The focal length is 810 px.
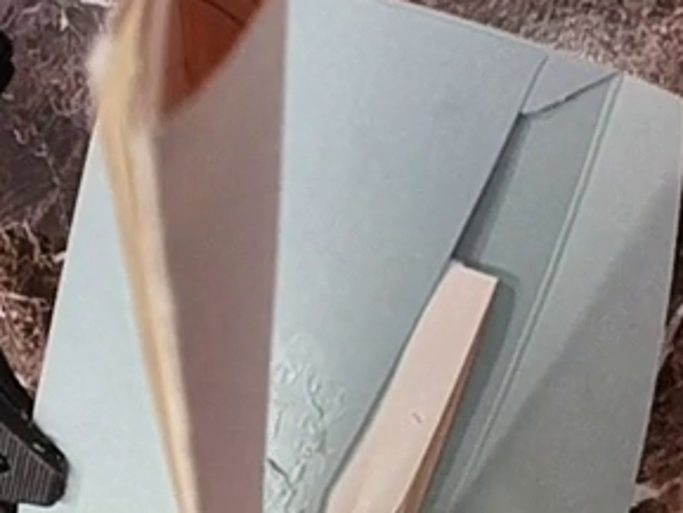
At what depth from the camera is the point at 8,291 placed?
0.364m

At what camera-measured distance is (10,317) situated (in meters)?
0.359

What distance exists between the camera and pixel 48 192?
348mm

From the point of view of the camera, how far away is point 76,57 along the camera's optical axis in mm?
344

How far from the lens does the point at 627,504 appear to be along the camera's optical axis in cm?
16.8

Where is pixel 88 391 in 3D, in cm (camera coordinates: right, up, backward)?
(-6.4, -3.5, -19.6)

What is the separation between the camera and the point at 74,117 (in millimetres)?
341

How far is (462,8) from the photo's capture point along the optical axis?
0.220 meters

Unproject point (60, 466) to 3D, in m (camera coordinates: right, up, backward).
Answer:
(-0.074, -0.056, -0.201)

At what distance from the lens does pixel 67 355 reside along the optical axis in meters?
0.198

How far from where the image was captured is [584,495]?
160 millimetres

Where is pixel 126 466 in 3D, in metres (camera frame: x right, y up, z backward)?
(-0.053, -0.053, -0.193)
